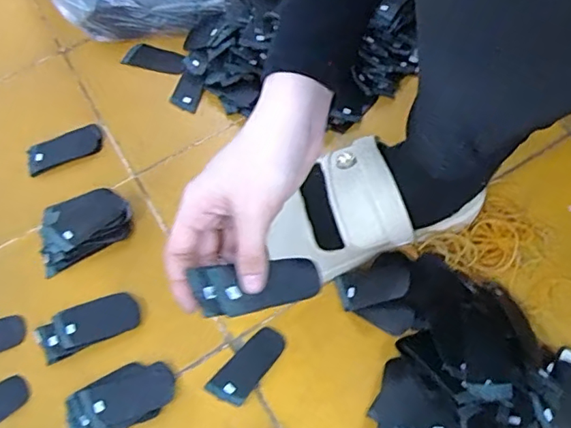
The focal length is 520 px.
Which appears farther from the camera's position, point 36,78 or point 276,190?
point 36,78

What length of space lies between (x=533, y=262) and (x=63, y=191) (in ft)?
1.508

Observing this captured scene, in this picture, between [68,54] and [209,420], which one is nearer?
[209,420]

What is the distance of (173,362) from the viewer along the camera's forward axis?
44.8cm

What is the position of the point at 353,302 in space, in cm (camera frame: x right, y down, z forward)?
(6.0, 7.8, 45.5)

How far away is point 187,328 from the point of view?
45.9cm

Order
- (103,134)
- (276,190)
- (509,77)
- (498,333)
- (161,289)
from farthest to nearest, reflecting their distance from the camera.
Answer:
(103,134) > (161,289) > (498,333) > (276,190) > (509,77)

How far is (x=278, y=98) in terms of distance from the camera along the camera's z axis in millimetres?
317

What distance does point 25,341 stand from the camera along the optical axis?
45.8 centimetres

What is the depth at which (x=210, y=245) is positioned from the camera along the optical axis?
35.5 cm

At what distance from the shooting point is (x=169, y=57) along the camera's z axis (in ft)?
1.922

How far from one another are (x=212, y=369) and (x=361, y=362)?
5.02 inches

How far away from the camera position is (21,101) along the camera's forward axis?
58.5cm

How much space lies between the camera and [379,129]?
55.8cm

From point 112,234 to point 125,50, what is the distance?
0.754 ft

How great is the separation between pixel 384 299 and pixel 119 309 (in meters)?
0.234

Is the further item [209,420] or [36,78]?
[36,78]

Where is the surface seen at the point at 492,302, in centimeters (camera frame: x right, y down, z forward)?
(17.3, 7.4, 43.3)

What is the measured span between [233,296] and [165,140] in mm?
267

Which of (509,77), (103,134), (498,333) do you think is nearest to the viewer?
(509,77)

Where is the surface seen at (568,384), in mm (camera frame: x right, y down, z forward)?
(227, 137, 416)

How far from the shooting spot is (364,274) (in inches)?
18.28
